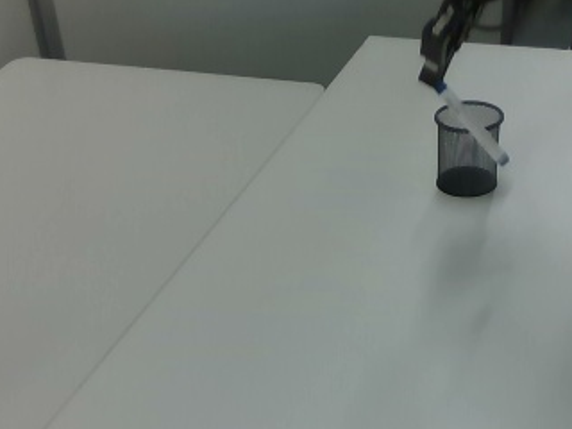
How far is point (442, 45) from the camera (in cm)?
118.4
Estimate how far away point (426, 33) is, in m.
1.176
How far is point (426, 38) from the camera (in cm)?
118.5
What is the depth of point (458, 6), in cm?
116.7
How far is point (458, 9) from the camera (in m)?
1.169
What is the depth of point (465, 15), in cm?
118.9
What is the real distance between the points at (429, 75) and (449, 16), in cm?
9.2
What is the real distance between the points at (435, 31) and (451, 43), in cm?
5.1
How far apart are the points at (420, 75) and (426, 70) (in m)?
0.011
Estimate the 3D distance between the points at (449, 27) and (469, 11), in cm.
2.7
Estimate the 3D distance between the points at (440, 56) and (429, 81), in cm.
5.5
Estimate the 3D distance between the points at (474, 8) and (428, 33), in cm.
7.5
